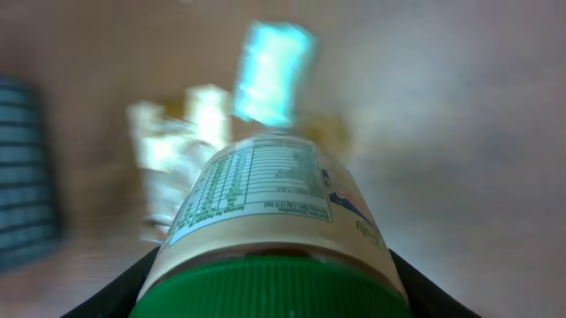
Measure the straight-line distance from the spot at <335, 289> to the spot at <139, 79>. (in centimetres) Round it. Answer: 51
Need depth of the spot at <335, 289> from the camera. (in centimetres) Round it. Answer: 5
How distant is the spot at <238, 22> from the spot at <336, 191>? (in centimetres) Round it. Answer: 38
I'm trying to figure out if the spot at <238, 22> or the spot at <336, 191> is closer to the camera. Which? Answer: spot at <336, 191>
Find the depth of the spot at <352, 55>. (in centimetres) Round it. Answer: 34
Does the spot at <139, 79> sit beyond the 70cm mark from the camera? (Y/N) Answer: N.
